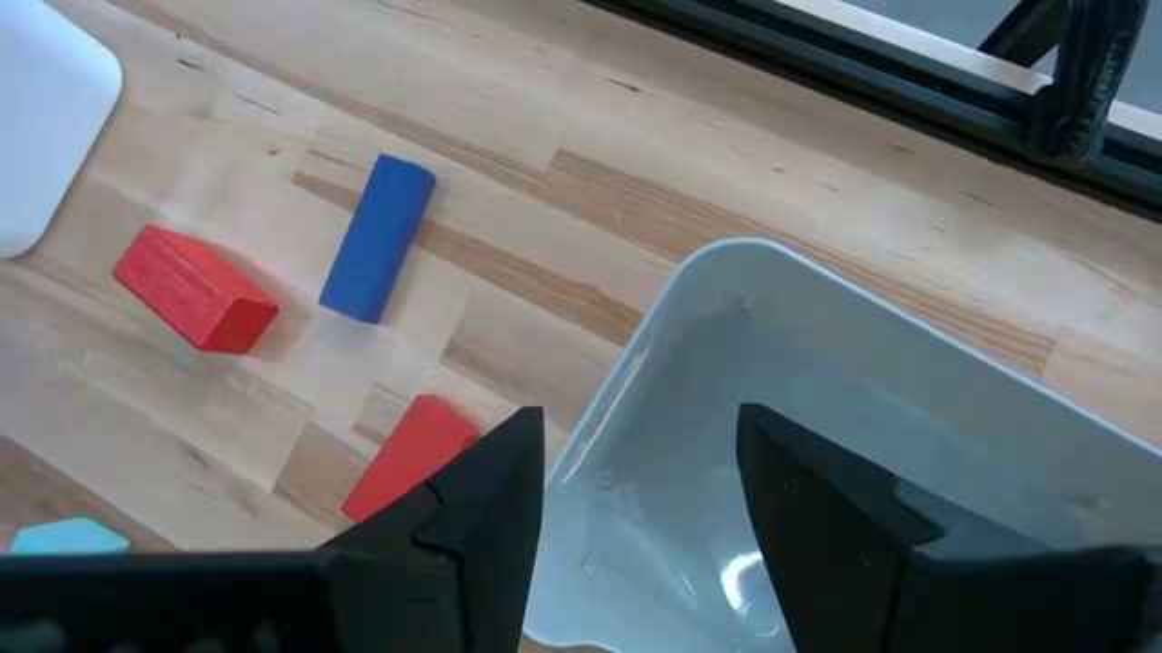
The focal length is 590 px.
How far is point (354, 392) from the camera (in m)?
0.275
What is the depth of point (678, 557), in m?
0.250
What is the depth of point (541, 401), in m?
0.264
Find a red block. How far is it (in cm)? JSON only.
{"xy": [171, 271], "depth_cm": 26.1}
